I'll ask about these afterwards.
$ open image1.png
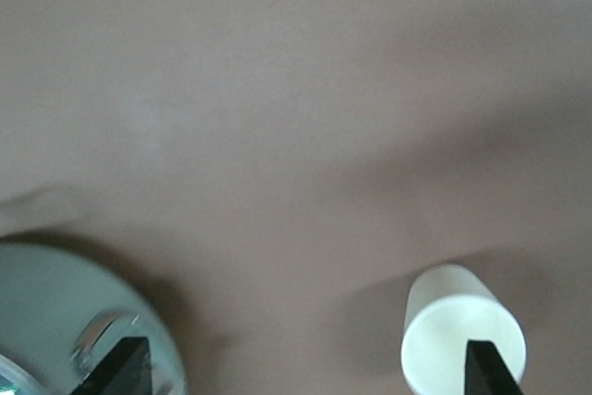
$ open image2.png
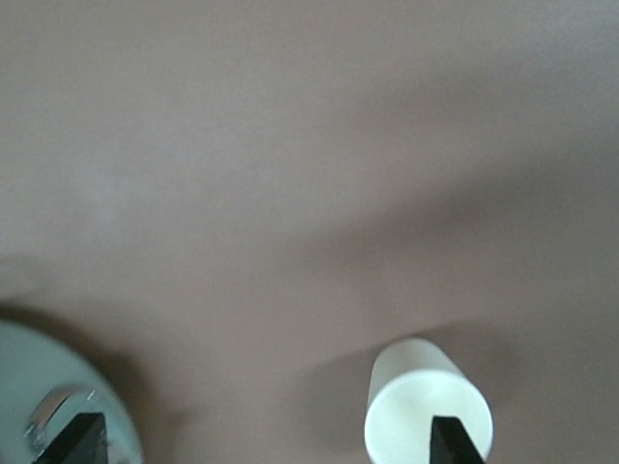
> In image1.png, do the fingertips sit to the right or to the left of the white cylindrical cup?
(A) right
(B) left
(B) left
